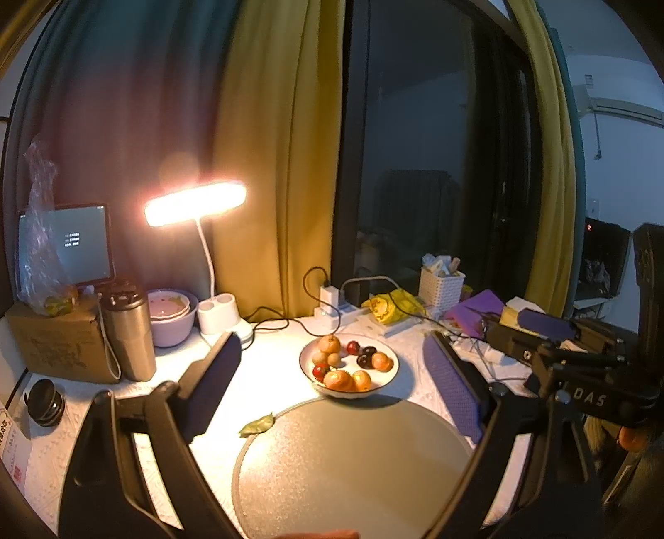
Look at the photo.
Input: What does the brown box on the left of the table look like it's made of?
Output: The brown box looks like it's made of cardboard.
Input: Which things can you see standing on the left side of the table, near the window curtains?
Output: A cardboard box, a metallic flask, bowls and a lamp.
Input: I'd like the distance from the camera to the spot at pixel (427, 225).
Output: 33.3 inches
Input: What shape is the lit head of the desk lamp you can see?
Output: The lit head of the lamp is a long, flat shape with rounded ends.
